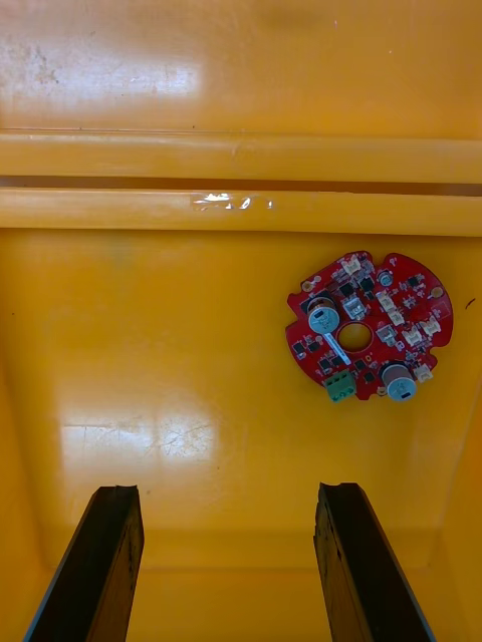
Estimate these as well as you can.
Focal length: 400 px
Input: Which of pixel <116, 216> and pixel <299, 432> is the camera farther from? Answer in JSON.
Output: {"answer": "pixel <299, 432>"}
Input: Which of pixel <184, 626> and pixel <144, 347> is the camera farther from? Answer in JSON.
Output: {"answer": "pixel <184, 626>"}
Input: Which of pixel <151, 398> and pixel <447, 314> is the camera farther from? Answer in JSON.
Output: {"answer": "pixel <151, 398>"}
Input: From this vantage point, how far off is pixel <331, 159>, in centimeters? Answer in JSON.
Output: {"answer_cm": 14.2}
